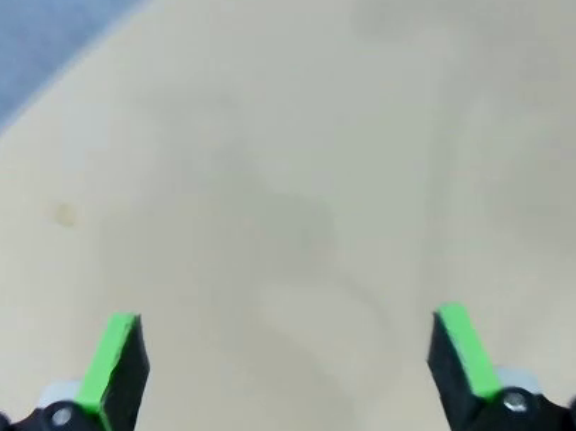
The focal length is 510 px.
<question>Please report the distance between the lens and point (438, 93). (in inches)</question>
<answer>Approx. 14.6 in</answer>
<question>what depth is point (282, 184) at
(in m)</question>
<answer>Approx. 0.369 m</answer>
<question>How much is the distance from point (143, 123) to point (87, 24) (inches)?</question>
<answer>Approx. 50.1 in</answer>
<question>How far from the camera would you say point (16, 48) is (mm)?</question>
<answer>Approx. 1442 mm</answer>
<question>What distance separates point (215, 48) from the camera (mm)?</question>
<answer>Approx. 392 mm</answer>
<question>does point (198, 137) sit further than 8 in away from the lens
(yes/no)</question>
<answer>Yes</answer>
